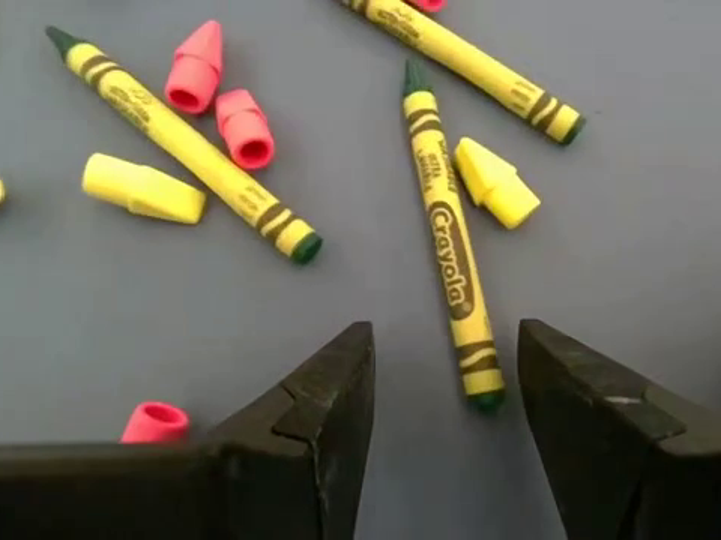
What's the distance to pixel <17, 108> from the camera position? About 13.1 cm.
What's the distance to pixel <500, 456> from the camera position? About 10.6 cm.
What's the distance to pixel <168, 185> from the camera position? About 11.8 cm.
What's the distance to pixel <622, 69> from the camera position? About 13.9 cm.
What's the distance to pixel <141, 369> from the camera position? About 11.1 cm.
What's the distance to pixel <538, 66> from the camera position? About 13.9 cm.
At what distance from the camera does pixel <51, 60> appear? About 13.5 cm.
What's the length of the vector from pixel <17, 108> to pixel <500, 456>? About 14.6 cm.
